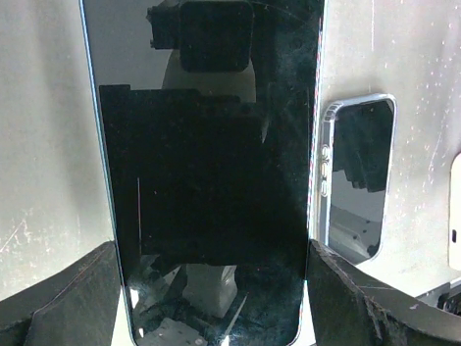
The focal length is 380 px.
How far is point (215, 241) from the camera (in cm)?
13.6
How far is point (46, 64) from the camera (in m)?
0.18
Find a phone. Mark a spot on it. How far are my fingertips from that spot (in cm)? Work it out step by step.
Where the fingertips would meet: pixel (213, 252), depth: about 14.9 cm
Phone: pixel (202, 54), depth: about 11.2 cm
Ahead = object depth - fingertip depth = 11.2 - 14.9 = -3.7 cm
Right of the fingertips: about -0.3 cm
Down from the fingertips: about -6.3 cm
Straight-line distance = sqrt(ahead^2 + right^2 + down^2) = sqrt((-3.7)^2 + (-0.3)^2 + (-6.3)^2) = 7.3 cm
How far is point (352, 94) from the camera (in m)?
0.29
